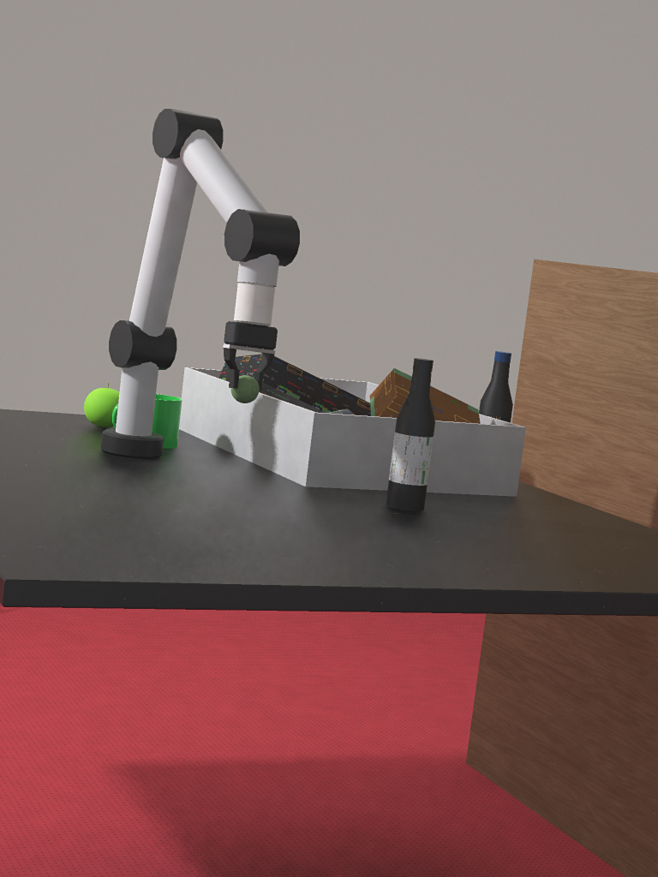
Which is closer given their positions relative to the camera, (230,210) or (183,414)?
(230,210)

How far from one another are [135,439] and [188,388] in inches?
17.01

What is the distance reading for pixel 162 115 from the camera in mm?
2542

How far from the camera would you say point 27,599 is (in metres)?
1.685

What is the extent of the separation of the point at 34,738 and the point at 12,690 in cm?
34.5

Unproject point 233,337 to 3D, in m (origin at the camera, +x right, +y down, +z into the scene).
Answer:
(-0.142, -0.151, 2.369)

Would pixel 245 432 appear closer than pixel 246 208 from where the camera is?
No

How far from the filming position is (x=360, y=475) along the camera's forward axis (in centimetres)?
259.1

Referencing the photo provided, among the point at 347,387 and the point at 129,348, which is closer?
the point at 129,348

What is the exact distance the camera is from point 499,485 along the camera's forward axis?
270.8cm

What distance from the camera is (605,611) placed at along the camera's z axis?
199.5 centimetres

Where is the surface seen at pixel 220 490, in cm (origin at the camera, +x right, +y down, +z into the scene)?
(-16.4, 7.9, 241.5)

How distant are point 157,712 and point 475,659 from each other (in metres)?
1.186

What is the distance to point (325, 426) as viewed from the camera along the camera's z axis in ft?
8.364

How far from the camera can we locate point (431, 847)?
10.159 ft

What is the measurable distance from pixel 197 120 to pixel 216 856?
1.332 meters

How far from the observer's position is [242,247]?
2367 mm
